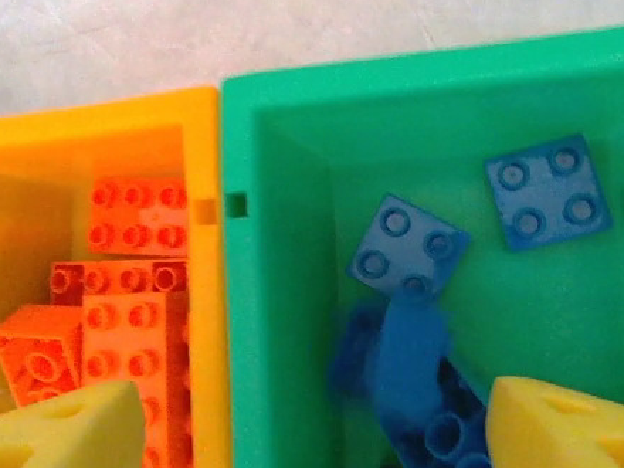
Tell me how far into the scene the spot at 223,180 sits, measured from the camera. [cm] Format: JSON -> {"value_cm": 15}
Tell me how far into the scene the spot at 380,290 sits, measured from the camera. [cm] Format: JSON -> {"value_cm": 19}
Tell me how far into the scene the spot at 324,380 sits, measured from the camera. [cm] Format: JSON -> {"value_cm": 19}
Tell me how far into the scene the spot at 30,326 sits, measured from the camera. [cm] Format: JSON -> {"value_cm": 20}
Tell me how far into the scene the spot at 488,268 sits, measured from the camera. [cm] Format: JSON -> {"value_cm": 20}
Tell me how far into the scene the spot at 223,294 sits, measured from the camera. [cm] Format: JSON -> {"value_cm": 14}
